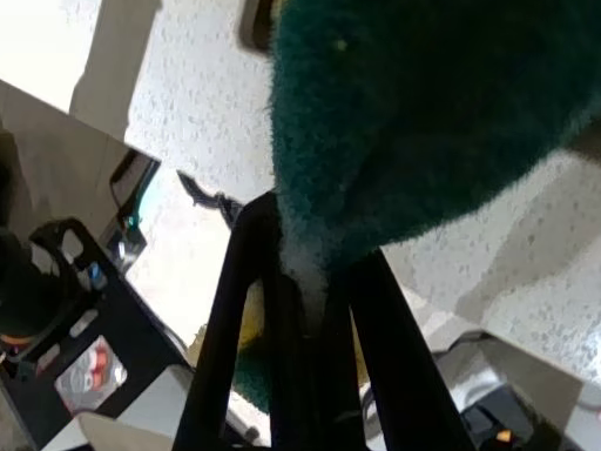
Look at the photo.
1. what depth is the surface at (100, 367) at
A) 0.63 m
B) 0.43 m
A) 0.63 m
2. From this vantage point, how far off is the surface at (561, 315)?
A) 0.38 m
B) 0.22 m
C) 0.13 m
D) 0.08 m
A) 0.38 m
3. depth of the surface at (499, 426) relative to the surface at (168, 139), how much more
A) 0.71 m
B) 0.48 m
B) 0.48 m
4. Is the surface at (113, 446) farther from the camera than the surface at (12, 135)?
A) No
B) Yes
A) No
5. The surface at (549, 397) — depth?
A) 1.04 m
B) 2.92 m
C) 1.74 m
A) 1.04 m
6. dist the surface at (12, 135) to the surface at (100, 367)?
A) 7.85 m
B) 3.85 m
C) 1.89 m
C) 1.89 m
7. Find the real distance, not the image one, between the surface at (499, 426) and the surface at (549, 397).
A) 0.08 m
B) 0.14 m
A) 0.08 m
